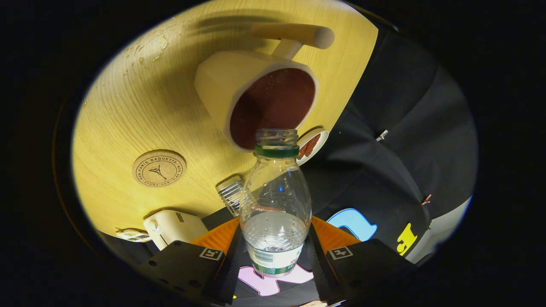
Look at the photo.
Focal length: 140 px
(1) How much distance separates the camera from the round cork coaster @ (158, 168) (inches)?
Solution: around 6.1 in
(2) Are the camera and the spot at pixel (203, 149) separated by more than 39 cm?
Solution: no
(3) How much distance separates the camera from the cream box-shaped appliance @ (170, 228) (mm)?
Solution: around 195 mm
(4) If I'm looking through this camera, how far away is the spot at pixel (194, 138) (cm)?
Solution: around 17.5 cm
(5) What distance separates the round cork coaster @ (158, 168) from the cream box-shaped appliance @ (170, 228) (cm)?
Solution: around 16.5 cm
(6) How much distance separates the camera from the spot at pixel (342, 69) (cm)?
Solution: around 25.4 cm
